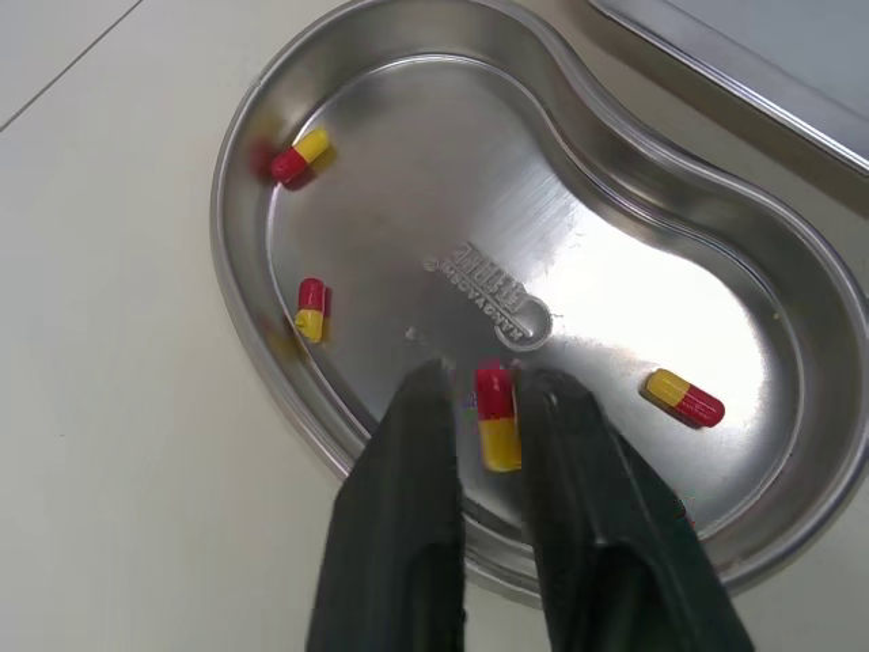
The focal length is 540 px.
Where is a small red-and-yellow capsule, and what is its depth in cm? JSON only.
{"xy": [293, 159], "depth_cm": 16.7}
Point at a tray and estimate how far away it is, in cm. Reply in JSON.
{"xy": [490, 216], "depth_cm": 16.1}
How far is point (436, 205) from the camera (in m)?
0.164
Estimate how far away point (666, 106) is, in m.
0.159
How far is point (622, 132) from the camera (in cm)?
13.6
